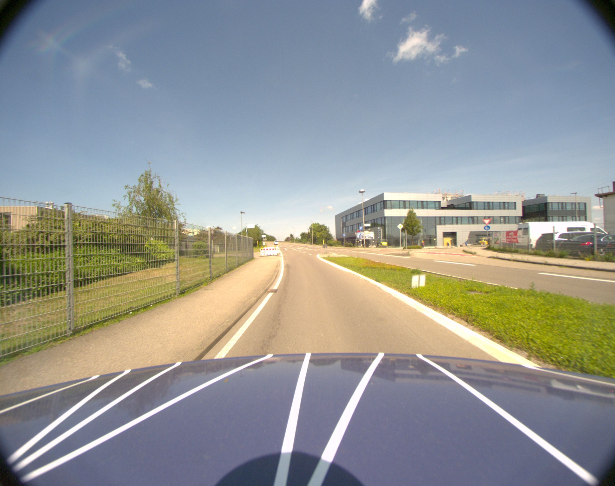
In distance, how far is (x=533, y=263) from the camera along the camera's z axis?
1218cm

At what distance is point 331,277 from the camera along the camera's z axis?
412 inches

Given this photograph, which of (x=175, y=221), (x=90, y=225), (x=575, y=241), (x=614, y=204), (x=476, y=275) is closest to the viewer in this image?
(x=90, y=225)

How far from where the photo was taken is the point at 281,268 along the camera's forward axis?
14.8 meters

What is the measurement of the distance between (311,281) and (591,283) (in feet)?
31.7

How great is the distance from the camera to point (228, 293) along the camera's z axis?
22.6 ft

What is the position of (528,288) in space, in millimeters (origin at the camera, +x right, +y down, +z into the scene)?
(7013, 1379, 6884)

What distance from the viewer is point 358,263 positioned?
1428 cm

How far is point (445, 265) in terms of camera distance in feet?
42.9

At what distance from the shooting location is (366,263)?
1409 centimetres

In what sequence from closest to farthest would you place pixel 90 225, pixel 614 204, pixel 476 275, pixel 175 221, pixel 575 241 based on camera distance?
pixel 90 225 → pixel 476 275 → pixel 575 241 → pixel 175 221 → pixel 614 204

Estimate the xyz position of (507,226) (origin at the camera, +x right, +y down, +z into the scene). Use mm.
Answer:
(59087, -5688, 64049)

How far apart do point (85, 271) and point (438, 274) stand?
541 inches

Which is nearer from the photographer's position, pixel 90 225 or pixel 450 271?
pixel 90 225

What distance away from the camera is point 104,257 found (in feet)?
25.7

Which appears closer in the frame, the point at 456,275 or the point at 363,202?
the point at 456,275

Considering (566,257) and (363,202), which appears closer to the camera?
(566,257)

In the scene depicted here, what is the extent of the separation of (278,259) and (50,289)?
59.0 ft

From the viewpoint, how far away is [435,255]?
69.0ft

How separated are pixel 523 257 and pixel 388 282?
13799mm

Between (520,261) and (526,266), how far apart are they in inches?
62.6

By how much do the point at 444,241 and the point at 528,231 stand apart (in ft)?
166

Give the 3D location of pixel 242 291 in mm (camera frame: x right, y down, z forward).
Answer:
(-2241, 1547, 7288)
